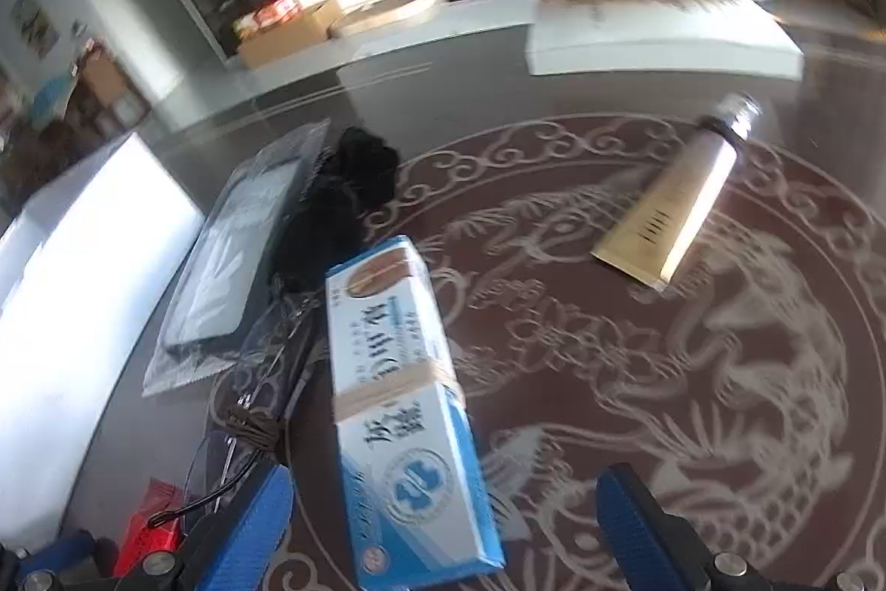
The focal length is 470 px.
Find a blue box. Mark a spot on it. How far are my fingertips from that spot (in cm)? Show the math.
Where the fingertips would meet: at (442, 470), depth ~ 12.9 cm
Blue box: at (407, 423), depth ~ 18.3 cm
Forward = object depth - fingertip depth = 18.3 - 12.9 = 5.4 cm
Right of the fingertips ~ -1.4 cm
Down from the fingertips ~ -0.4 cm
Straight-line distance = sqrt(forward**2 + right**2 + down**2) = sqrt(5.4**2 + (-1.4)**2 + (-0.4)**2) = 5.6 cm
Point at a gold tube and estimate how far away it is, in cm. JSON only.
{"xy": [682, 204], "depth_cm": 22.4}
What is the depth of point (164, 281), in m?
0.380
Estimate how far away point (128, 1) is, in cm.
235.0
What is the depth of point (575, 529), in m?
0.170
